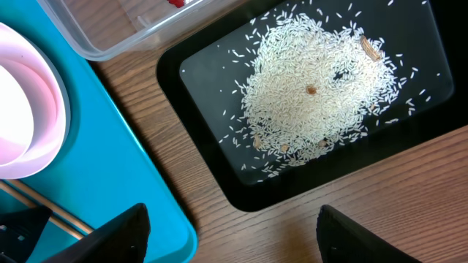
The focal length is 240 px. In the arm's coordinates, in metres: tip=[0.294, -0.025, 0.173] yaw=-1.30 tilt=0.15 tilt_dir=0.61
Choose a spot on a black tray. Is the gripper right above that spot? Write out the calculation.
Black tray: at (194, 77)
Where the gripper would land: (240, 115)
Offset right in the image ≈ -0.052 m
Offset up in the image ≈ 0.042 m
Image right, in the arm's axes = (cos(yaw), sin(yaw)) = (cos(-1.30), sin(-1.30)) = (0.267, -0.964)
Image up, in the arm's axes = (-sin(yaw), cos(yaw)) = (0.964, 0.267)
Move = offset right * image right + offset up * image up = -0.052 * (0.267, -0.964) + 0.042 * (0.964, 0.267) = (0.027, 0.061) m
New position = tip + move = (0.294, -0.025) + (0.027, 0.061) = (0.321, 0.036) m
Length of the move = sqrt(0.027^2 + 0.061^2) = 0.067 m
Lined up (within 0.02 m)? 0.067 >= 0.02, so no
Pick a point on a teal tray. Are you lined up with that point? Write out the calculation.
Teal tray: at (101, 177)
Where the gripper would land: (240, 115)
Offset right in the image ≈ -0.178 m
Offset up in the image ≈ -0.085 m
Image right, in the arm's axes = (cos(yaw), sin(yaw)) = (cos(-1.30), sin(-1.30)) = (0.267, -0.964)
Image up, in the arm's axes = (-sin(yaw), cos(yaw)) = (0.964, 0.267)
Move = offset right * image right + offset up * image up = -0.178 * (0.267, -0.964) + (-0.085) * (0.964, 0.267) = (-0.129, 0.149) m
New position = tip + move = (0.294, -0.025) + (-0.129, 0.149) = (0.165, 0.124) m
Length of the move = sqrt((-0.129)^2 + 0.149^2) = 0.197 m
Lined up (within 0.02 m)? 0.197 >= 0.02, so no
